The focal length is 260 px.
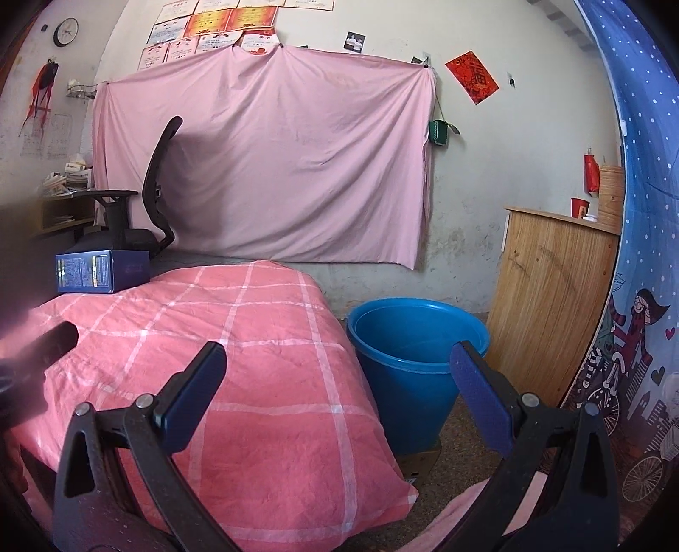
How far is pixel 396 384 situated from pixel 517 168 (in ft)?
5.62

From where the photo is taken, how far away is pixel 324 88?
1.05m

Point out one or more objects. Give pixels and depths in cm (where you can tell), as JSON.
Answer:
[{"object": "wooden cabinet", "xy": [548, 297], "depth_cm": 50.4}, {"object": "blue bucket", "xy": [414, 361]}]

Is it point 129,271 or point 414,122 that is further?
point 414,122

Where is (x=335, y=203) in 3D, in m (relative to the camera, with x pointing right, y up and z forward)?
(0.003, 0.318, 1.207)

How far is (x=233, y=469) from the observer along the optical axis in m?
0.12

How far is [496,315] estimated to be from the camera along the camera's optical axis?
27.73 inches

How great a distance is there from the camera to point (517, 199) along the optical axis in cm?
138.5

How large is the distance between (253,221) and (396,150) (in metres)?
0.77

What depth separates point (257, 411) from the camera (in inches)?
6.59

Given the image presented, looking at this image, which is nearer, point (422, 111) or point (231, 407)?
point (231, 407)

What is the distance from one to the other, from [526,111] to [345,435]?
2126 mm

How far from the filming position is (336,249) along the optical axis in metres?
1.28

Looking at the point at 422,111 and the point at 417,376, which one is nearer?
the point at 417,376

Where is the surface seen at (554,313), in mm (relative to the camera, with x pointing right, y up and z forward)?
(555, -108, 476)

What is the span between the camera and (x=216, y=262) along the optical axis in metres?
1.24

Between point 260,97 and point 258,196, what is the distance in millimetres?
505

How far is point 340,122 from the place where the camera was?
1113 mm
